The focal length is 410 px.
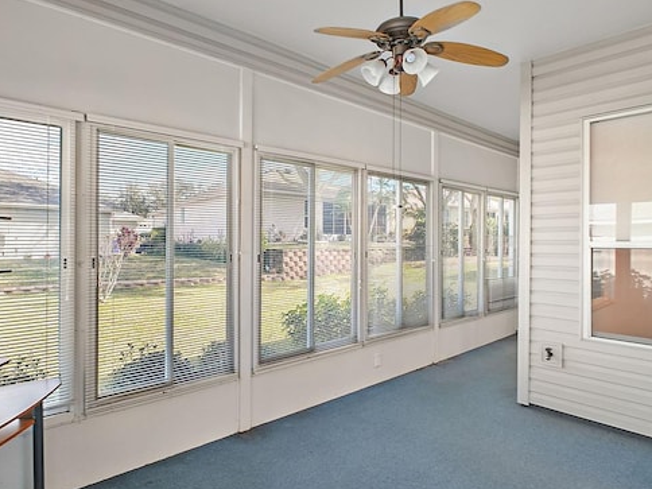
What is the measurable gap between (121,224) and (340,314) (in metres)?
2.17

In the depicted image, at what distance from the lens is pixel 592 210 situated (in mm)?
3529

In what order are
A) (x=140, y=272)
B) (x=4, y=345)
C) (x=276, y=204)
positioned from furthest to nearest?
1. (x=276, y=204)
2. (x=140, y=272)
3. (x=4, y=345)

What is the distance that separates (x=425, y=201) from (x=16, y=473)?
437 centimetres

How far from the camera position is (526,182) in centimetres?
386

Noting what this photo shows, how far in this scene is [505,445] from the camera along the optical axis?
10.1 ft

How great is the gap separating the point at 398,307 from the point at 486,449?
1.80 metres

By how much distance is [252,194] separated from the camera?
3190mm

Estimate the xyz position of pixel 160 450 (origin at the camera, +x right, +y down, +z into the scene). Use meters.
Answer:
(-1.11, 1.38, 2.69)

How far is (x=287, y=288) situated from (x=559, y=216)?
2417 millimetres

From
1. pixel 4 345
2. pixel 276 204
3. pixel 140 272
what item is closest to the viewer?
pixel 4 345

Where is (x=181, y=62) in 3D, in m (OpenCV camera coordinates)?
(-1.01, -1.26, 2.78)

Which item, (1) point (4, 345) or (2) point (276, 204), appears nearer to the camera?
(1) point (4, 345)

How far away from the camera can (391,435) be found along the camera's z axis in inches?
125

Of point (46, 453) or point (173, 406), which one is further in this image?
point (173, 406)

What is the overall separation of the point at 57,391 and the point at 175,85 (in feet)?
6.78

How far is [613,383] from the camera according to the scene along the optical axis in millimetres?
3419

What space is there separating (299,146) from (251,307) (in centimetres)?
143

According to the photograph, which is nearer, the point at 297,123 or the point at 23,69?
the point at 23,69

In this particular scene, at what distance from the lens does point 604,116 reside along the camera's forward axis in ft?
11.3

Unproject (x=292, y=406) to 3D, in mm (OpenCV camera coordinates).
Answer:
(-286, 1364, 3477)

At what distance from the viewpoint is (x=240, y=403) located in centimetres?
311

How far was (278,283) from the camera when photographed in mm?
3438
